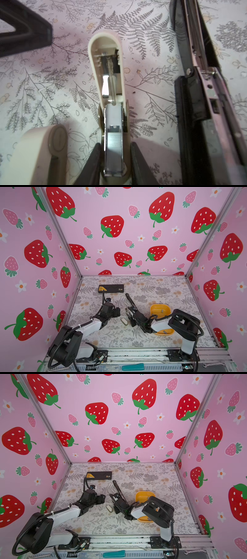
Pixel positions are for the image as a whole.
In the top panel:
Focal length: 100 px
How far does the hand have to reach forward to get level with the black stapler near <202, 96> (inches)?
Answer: 0.3
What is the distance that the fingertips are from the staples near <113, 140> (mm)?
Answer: 15
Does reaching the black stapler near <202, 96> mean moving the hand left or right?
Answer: right
